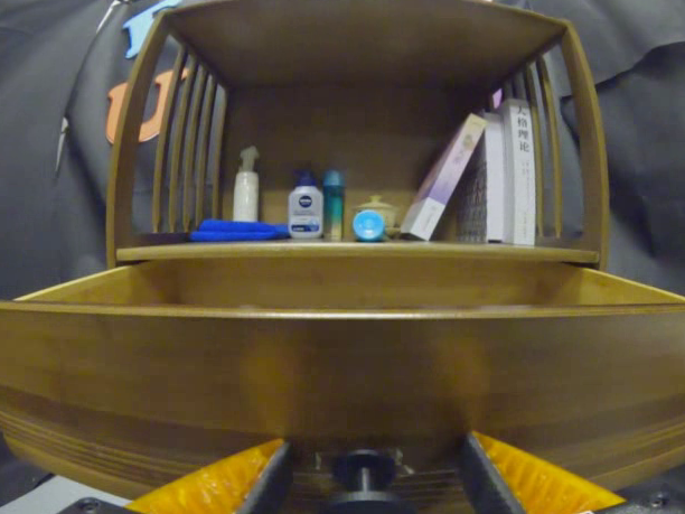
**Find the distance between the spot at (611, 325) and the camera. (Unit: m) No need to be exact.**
0.12 meters

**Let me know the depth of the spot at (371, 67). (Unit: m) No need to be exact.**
0.58 meters

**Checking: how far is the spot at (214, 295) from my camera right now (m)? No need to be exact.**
0.39 meters

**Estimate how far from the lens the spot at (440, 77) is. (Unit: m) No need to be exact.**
0.60 meters

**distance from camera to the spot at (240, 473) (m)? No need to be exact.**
0.10 meters

